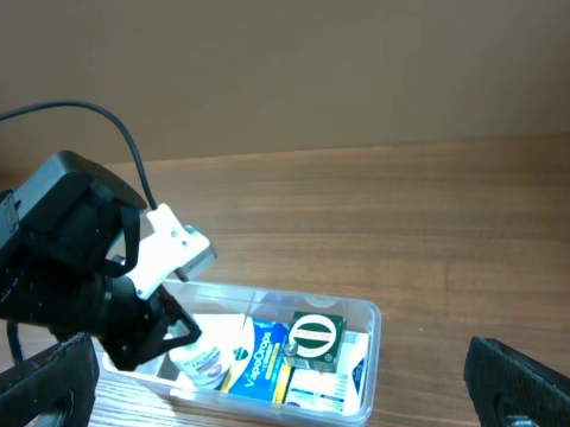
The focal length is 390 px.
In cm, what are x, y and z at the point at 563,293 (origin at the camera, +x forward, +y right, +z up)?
(49.5, 36.5, -10.5)

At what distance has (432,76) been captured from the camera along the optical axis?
0.66 metres

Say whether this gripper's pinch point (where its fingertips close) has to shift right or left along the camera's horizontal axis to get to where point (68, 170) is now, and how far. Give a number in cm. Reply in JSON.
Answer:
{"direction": "left", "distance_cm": 13.7}

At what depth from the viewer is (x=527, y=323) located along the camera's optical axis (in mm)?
478

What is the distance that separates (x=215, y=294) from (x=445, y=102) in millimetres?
525

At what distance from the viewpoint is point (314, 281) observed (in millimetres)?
590

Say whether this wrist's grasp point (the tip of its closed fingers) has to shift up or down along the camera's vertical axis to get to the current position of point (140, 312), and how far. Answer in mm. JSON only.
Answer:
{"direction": "down", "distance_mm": 51}

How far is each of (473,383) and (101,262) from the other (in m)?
0.26

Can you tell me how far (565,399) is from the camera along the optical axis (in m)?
0.06

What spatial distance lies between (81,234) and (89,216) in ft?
0.04

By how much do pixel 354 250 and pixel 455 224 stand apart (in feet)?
0.54

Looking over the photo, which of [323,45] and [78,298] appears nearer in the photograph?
[78,298]

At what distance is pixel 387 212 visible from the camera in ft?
2.15

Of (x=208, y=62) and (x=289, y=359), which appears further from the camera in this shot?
(x=208, y=62)

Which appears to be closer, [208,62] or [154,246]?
[154,246]

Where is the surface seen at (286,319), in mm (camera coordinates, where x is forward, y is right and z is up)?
(507, 3, -140)

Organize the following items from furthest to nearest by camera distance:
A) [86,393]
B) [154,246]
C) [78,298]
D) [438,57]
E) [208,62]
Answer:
[208,62] > [438,57] > [154,246] > [78,298] > [86,393]

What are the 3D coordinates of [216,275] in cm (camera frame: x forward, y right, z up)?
(63.7, -11.2, -10.3)

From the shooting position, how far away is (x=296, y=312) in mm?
482

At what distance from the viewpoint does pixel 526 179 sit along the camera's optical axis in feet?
2.10

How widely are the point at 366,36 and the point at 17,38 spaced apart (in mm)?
658

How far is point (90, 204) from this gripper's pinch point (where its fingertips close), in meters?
0.21

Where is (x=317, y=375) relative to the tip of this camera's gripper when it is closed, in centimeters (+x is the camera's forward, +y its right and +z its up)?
(34.8, 3.6, -15.2)

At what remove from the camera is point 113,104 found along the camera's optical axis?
32.27 inches

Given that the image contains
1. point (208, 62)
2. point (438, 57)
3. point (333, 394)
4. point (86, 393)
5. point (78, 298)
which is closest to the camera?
point (86, 393)

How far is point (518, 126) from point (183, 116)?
0.66 m

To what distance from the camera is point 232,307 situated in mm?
520
